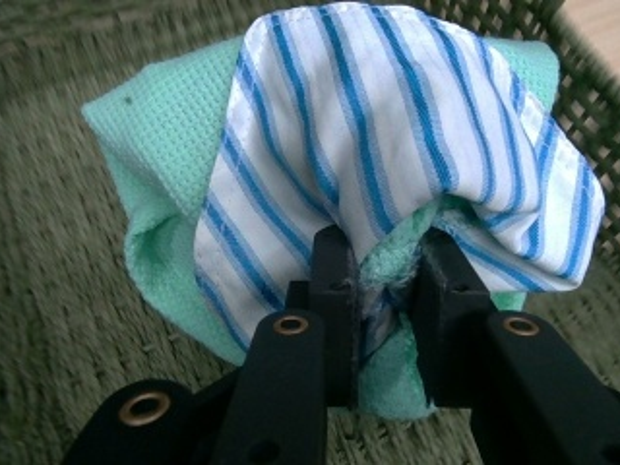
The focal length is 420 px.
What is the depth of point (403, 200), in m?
0.084
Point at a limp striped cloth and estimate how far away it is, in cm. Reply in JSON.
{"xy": [386, 121], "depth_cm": 8.6}
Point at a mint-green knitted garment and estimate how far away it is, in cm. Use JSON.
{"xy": [155, 121], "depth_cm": 10.9}
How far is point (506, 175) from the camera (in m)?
0.085
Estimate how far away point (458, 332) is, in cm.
7.8
